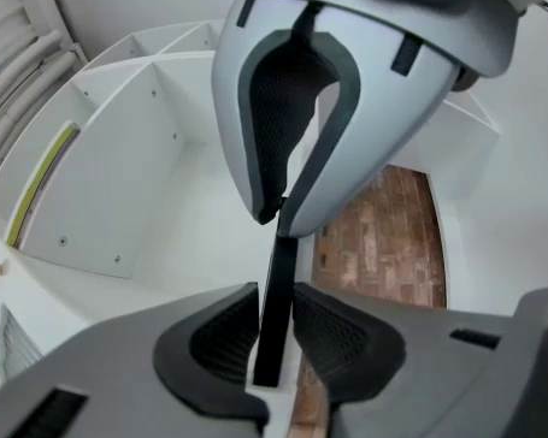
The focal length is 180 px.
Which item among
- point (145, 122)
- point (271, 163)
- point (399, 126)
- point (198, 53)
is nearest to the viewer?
point (399, 126)

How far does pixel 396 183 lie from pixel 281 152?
59.1 centimetres

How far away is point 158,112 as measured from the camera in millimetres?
318

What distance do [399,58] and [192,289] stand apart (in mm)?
411

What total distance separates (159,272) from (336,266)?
0.401 metres

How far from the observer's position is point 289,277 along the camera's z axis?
0.093 m

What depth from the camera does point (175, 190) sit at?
410 millimetres

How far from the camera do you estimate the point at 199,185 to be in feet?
1.376

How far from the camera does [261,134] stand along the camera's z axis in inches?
3.80

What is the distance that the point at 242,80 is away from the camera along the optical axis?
7.7 centimetres

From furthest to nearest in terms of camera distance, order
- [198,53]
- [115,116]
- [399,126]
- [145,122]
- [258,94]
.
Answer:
[145,122] > [198,53] > [115,116] > [258,94] > [399,126]

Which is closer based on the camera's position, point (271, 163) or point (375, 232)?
point (271, 163)

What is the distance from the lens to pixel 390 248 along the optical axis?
1.485 ft

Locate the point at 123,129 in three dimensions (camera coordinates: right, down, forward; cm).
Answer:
(-27.0, -15.2, 24.5)

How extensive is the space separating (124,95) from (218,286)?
15.43 inches

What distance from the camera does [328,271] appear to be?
0.430 metres

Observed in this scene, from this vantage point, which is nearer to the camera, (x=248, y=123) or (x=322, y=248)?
(x=248, y=123)

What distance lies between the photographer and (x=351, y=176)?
79mm

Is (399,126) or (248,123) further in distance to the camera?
(248,123)

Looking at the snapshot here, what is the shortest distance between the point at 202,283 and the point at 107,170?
270mm

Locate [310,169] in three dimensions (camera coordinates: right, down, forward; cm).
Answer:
(1.8, -2.5, 8.6)

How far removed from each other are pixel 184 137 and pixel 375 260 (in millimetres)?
614

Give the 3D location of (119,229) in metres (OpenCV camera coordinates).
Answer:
(-0.294, 0.027, 0.290)
